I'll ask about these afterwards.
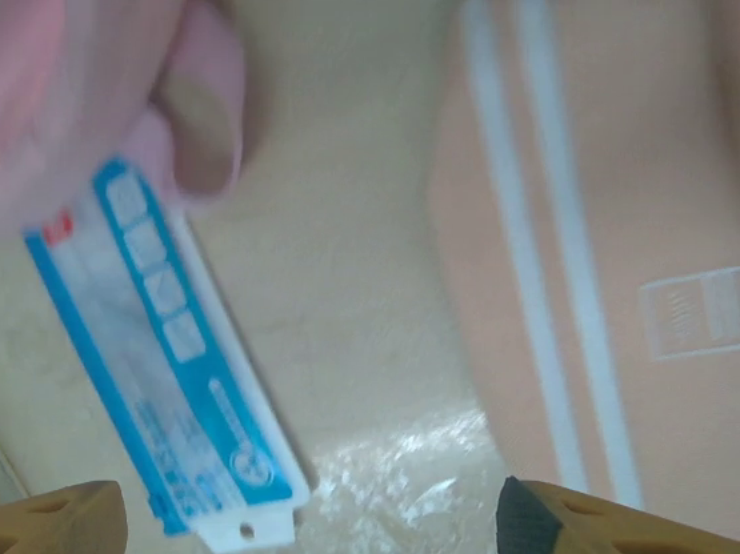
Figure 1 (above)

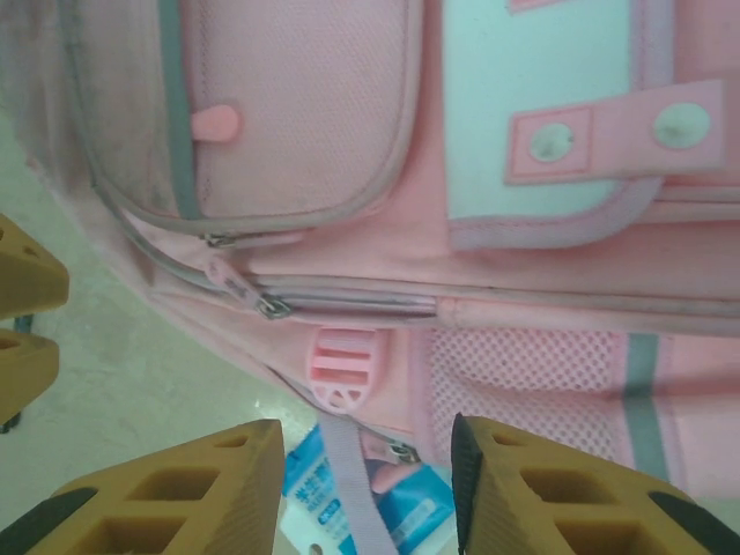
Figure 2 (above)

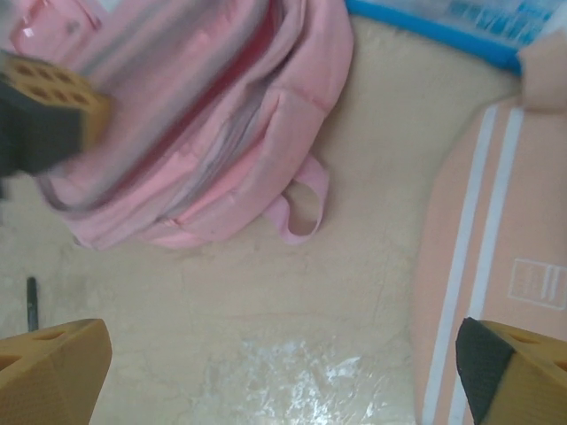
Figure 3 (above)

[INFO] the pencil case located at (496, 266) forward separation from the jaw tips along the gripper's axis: 97 millimetres
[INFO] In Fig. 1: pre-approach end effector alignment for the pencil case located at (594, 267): right: 78 millimetres; up: 22 millimetres
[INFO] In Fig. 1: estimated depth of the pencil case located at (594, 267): 147 millimetres
